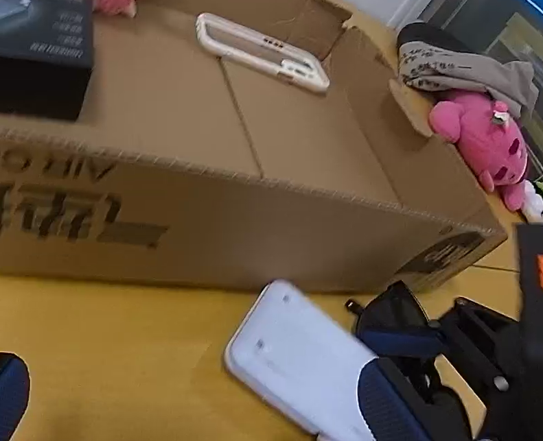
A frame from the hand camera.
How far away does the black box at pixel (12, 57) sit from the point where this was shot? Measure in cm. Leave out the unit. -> 17.9
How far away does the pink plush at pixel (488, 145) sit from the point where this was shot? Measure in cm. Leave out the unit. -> 59.5
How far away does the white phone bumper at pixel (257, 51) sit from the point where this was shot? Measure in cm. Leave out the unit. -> 42.8
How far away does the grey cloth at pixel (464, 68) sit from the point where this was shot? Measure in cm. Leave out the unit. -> 68.5
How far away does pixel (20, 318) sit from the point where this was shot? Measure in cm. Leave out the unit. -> 16.0
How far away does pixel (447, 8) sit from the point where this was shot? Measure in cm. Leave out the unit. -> 102.8
